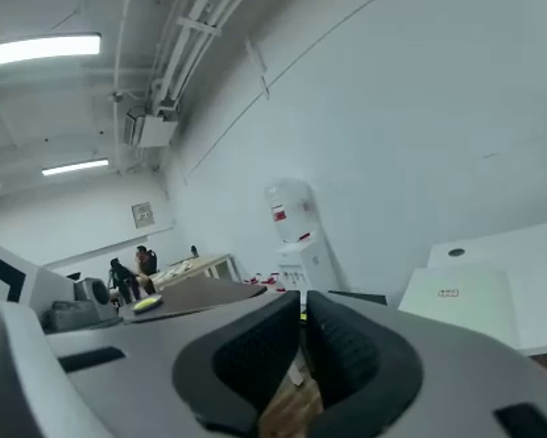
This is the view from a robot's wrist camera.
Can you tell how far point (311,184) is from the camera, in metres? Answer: About 1.415 m
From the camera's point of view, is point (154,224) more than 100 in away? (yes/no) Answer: Yes
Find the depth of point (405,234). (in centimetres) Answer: About 100.9 cm
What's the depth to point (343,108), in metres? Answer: About 1.043 m
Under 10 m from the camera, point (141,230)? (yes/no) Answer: Yes
